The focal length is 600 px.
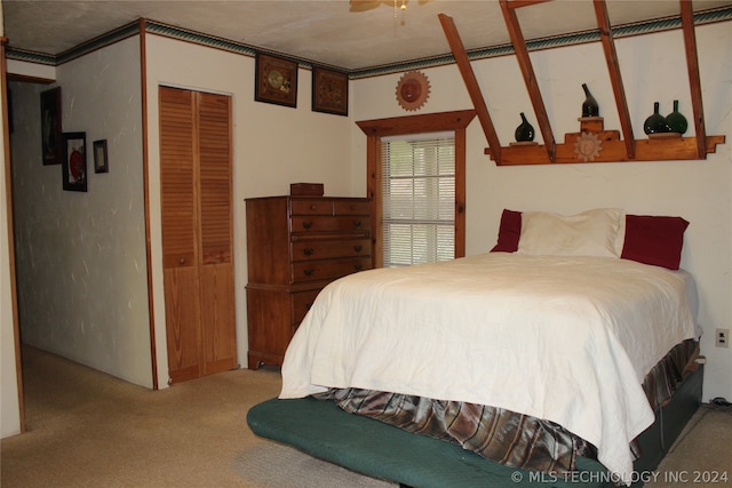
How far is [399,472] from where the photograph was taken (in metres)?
2.08

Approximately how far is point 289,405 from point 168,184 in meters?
1.85

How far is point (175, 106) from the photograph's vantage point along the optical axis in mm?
3863

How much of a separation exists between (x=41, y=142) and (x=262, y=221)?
191 cm

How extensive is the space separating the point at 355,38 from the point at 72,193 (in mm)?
2294

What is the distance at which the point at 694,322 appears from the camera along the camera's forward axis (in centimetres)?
322

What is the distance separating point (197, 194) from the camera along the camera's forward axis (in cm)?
402

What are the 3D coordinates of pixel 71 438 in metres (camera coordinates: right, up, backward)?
(-1.50, -0.99, -3.04)

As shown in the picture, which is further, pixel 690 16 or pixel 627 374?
pixel 690 16

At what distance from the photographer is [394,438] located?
230 centimetres

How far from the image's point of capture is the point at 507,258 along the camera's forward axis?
3.54 metres

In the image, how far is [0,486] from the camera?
2551 mm

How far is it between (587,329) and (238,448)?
5.80ft

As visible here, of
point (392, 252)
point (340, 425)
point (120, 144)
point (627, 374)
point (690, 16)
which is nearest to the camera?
point (627, 374)

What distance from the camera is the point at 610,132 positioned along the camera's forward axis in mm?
3785

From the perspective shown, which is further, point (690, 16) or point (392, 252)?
point (392, 252)

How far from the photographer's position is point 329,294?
8.96ft

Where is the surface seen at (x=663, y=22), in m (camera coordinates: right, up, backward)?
(1.79, 1.33, -3.59)

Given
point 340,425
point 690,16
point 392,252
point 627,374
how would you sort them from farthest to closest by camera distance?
1. point 392,252
2. point 690,16
3. point 340,425
4. point 627,374

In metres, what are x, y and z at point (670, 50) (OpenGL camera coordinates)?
(1.83, 1.16, -3.60)

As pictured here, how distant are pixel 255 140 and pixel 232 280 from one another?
3.38 ft

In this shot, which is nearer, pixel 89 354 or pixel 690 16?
pixel 690 16

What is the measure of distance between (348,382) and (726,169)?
2519 mm
